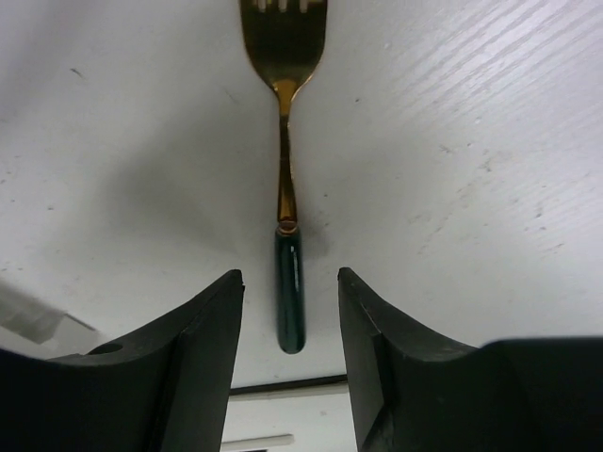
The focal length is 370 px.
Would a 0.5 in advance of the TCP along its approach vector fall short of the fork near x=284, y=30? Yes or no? Yes.
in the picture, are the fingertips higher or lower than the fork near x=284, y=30 Lower.
